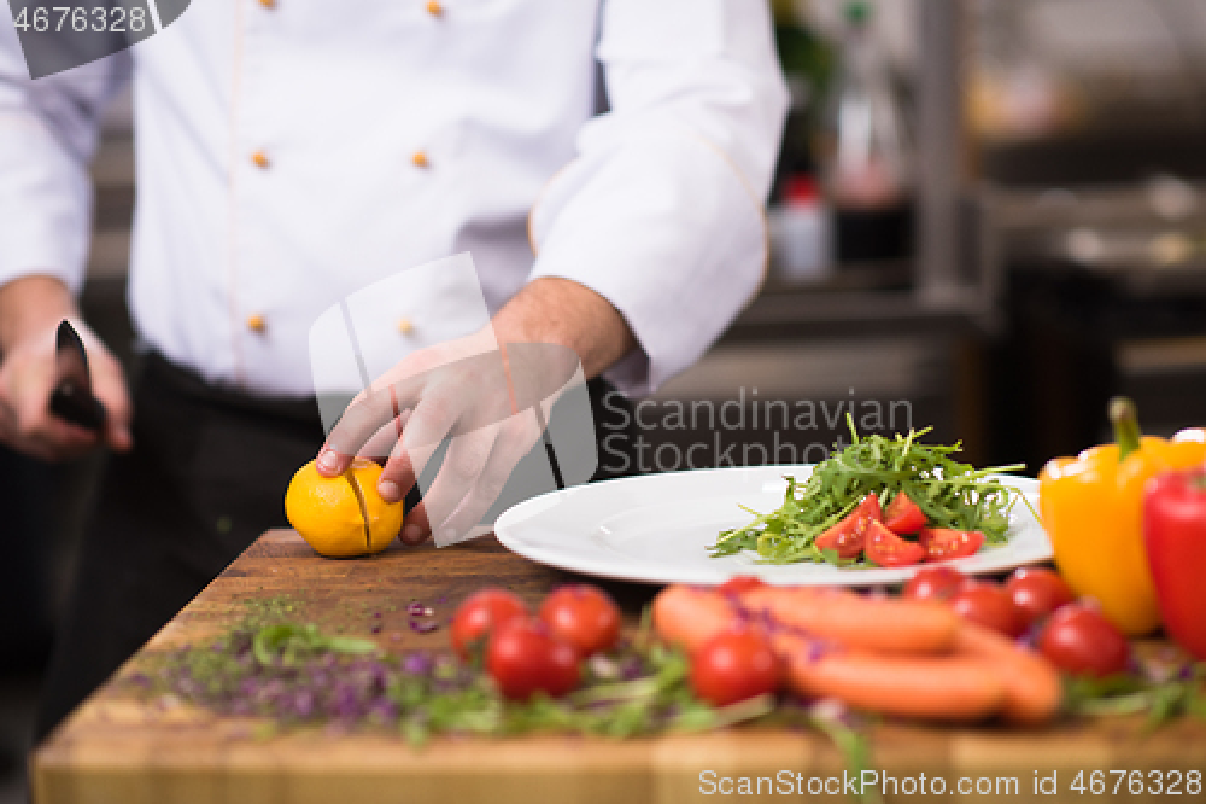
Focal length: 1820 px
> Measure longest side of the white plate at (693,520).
~30.7 cm
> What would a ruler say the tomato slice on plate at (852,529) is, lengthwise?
~4.0 cm
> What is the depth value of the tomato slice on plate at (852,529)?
~93.8 cm
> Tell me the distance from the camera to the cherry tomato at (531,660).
~75.3 cm
